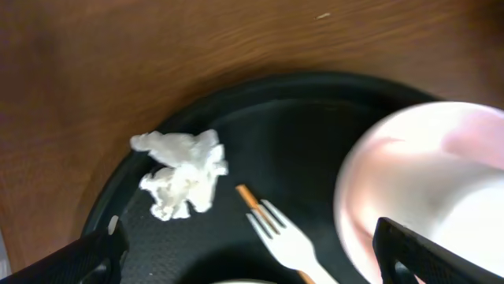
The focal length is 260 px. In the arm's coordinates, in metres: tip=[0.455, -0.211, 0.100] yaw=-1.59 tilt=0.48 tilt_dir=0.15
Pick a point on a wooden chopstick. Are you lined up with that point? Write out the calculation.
Wooden chopstick: pixel (250, 201)
Going straight down, the gripper lands at: (263, 188)
Error right in the image ≈ -0.009 m
Error up in the image ≈ -0.010 m
Image right, in the arm's axes = (cos(yaw), sin(yaw)) = (cos(-1.59), sin(-1.59)) = (-0.019, -1.000)
Image up, in the arm's axes = (-sin(yaw), cos(yaw)) = (1.000, -0.019)
Move = error right * image right + error up * image up = -0.009 * (-0.019, -1.000) + (-0.010) * (1.000, -0.019) = (-0.010, 0.009) m
Goal = tip + move = (0.455, -0.211) + (-0.010, 0.009) = (0.445, -0.202) m
Distance to move = sqrt((-0.010)^2 + 0.009^2) = 0.013 m
Lined up (within 0.02 m)? 0.013 < 0.02, so yes
